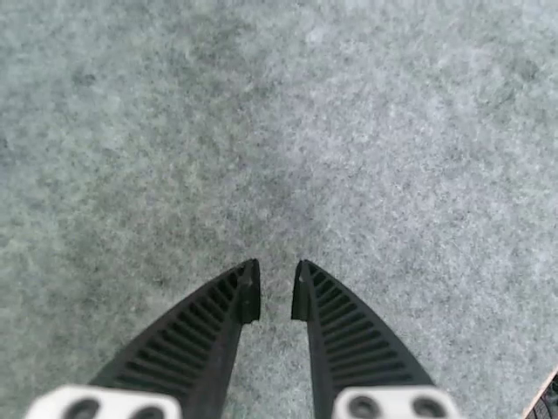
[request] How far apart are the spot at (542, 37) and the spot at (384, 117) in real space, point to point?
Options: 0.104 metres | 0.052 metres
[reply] 0.104 metres
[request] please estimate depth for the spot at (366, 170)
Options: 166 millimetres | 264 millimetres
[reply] 166 millimetres
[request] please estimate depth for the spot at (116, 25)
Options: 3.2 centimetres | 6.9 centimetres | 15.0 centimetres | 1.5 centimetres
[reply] 15.0 centimetres
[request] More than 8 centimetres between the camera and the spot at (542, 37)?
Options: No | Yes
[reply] Yes
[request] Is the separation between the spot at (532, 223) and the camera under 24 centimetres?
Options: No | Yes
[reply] Yes
